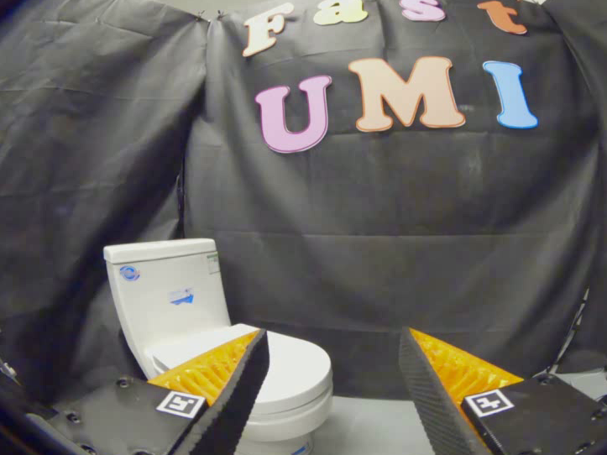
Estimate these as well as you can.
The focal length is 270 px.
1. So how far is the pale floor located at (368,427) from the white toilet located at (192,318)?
603 millimeters
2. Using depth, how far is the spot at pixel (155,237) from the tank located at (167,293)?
368 millimeters
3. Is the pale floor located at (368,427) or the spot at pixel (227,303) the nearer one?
the pale floor located at (368,427)
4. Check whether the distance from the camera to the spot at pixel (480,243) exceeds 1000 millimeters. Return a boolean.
false
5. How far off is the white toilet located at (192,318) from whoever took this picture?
703 millimeters
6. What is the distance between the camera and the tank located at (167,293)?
649 millimeters
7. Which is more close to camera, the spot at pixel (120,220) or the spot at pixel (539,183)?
the spot at pixel (539,183)
